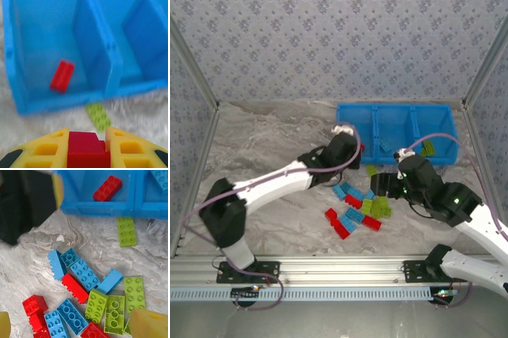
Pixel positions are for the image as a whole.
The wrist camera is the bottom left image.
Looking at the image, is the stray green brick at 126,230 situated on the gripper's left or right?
right
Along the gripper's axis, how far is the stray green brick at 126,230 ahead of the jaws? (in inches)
10.0 inches
